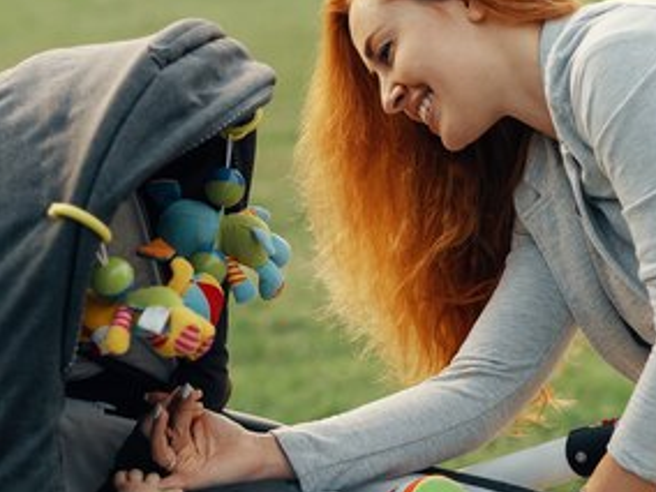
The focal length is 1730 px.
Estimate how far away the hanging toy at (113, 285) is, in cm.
248.0
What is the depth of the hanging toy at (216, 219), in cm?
285.2
